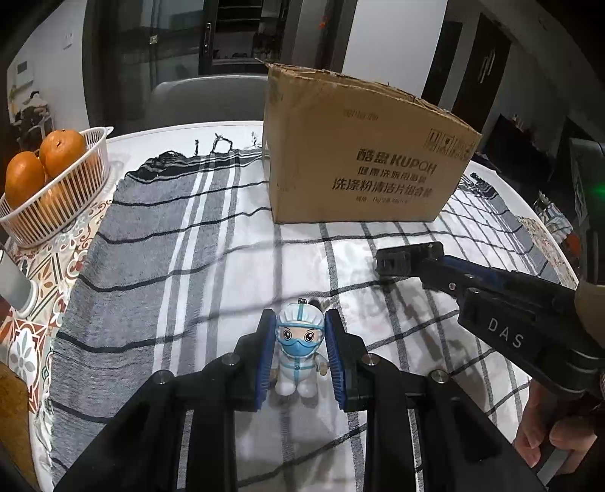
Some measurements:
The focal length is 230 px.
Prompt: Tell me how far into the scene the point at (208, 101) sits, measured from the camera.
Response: 43.2 centimeters

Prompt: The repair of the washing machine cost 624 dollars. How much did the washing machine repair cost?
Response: The repair cost 624 dollars.

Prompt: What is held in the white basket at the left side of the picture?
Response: Orange fruits.

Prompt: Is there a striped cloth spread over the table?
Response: Yes, there is.

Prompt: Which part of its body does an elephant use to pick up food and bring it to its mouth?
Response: An elephant uses its trunk to pick up food.

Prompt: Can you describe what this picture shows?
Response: A gripper's jaws are around a small white and blue figurine on a cloth-covered table, with a cardboard box behind it, a basket of orange fruit on the left, and another black gripper device held by a hand on the right.

